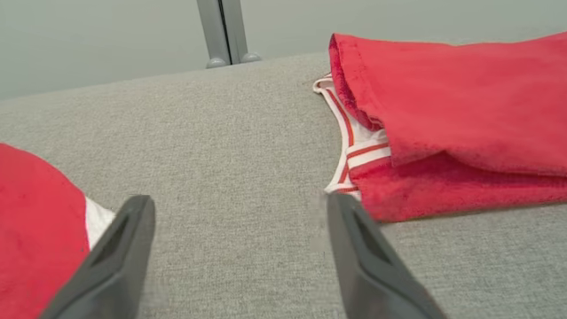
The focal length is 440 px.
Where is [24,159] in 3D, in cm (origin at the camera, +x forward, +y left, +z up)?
(23.9, 15.2, 0.1)

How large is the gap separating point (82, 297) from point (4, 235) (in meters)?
0.162

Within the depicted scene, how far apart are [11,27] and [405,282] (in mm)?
895

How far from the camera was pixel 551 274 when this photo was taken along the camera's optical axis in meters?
0.221

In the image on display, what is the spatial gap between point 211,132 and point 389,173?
14.7 centimetres

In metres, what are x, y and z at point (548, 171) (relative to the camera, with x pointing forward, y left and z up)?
(0.248, -0.138, -0.006)

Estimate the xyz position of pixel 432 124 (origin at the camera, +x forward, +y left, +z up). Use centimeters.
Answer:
(25.6, -8.1, 1.9)

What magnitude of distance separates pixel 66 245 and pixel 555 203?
260 millimetres

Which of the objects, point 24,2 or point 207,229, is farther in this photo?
point 24,2

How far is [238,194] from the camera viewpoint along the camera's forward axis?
10.95 inches

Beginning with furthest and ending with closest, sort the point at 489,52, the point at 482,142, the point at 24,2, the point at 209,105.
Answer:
1. the point at 24,2
2. the point at 209,105
3. the point at 489,52
4. the point at 482,142

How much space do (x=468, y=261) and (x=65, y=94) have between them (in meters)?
0.435

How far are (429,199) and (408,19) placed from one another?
0.640 meters

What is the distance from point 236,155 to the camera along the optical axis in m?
0.312

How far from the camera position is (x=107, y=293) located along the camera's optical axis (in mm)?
77

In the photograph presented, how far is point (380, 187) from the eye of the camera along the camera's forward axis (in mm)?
246

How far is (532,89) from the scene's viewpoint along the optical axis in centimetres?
29.7

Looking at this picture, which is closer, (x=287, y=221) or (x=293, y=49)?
(x=287, y=221)

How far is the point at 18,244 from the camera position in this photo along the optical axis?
0.648 feet

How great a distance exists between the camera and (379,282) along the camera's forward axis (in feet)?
0.276

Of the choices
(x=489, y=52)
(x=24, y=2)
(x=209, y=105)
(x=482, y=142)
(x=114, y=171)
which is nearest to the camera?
(x=482, y=142)

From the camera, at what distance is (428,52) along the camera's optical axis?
1.161 ft
